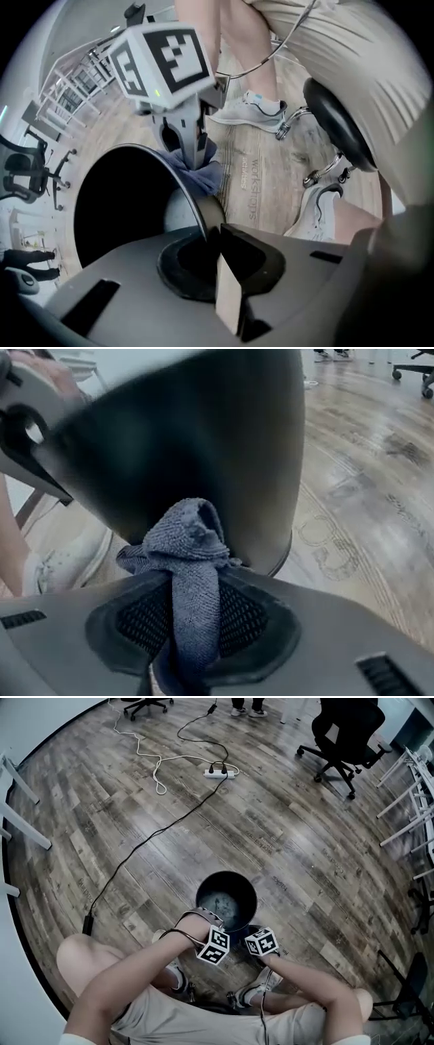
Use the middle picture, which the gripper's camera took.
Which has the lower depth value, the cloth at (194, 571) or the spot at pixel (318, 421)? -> The cloth at (194, 571)
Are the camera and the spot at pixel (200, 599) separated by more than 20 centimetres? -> No
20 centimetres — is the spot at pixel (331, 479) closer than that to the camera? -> No
